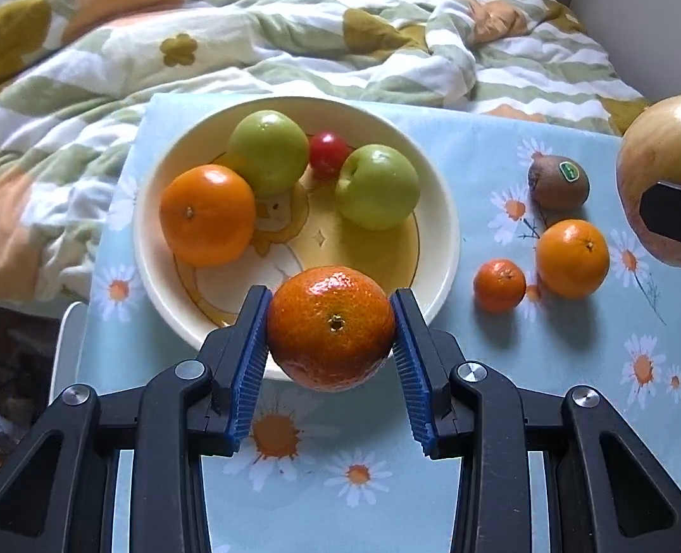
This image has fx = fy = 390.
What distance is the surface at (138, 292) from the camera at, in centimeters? The camera is 23 cm from the surface at (138, 292).
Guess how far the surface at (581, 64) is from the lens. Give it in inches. 28 in.
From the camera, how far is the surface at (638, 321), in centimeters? Approximately 27 cm.
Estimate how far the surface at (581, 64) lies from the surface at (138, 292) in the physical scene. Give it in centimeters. It comes to 100 cm.
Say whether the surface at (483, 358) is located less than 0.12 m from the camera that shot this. no
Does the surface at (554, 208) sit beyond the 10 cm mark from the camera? yes
